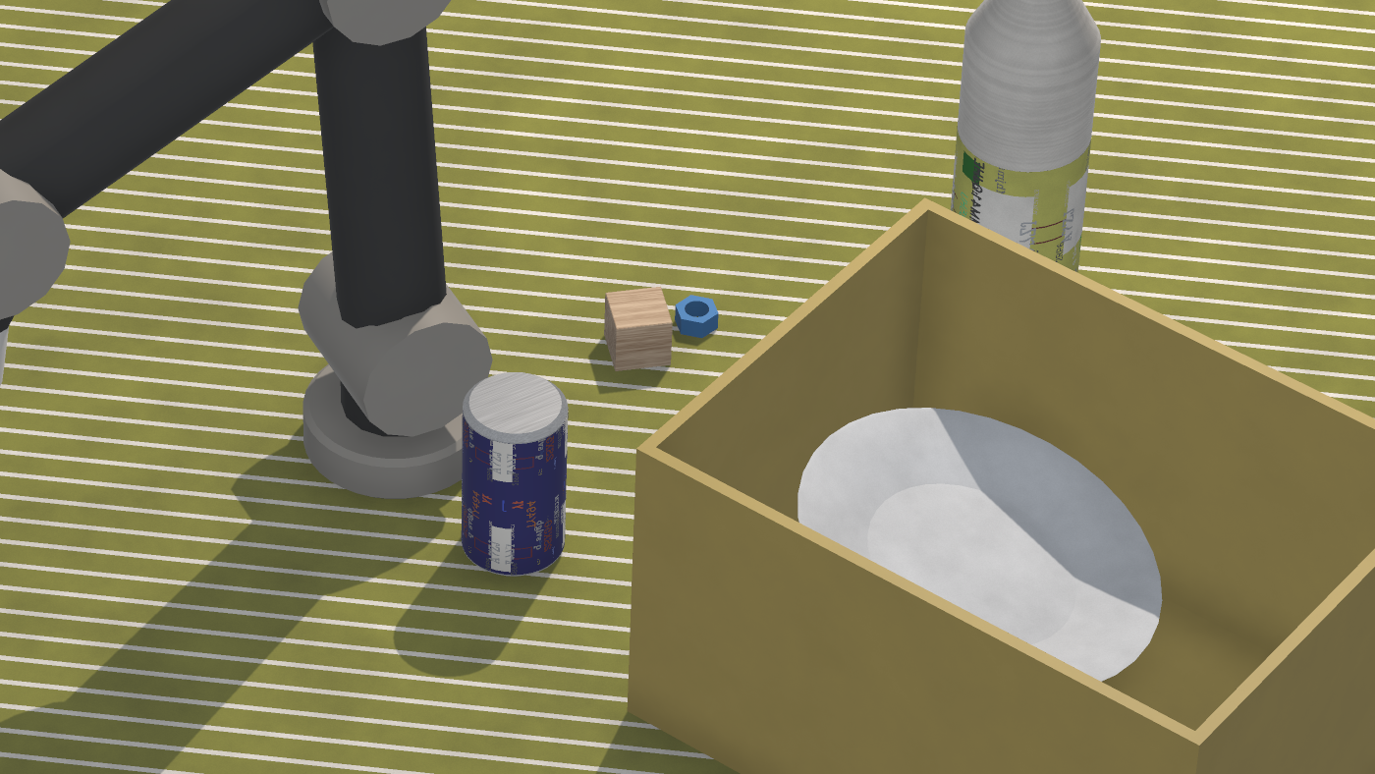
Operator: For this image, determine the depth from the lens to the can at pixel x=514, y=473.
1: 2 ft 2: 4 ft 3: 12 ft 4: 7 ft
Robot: 3: 12 ft
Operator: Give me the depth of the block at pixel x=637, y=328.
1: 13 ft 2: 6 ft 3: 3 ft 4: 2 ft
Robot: 1: 13 ft
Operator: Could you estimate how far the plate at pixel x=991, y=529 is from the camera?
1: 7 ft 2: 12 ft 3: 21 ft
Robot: 2: 12 ft
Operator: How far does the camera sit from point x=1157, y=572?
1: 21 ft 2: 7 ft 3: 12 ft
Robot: 3: 12 ft
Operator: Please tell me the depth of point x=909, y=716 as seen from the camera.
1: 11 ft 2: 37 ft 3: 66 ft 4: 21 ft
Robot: 1: 11 ft
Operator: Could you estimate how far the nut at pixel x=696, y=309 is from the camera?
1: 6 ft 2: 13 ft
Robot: 2: 13 ft
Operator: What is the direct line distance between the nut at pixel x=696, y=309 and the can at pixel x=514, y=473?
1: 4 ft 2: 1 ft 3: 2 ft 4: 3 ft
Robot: 2: 1 ft
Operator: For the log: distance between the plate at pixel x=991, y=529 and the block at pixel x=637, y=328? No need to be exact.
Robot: 1 ft.
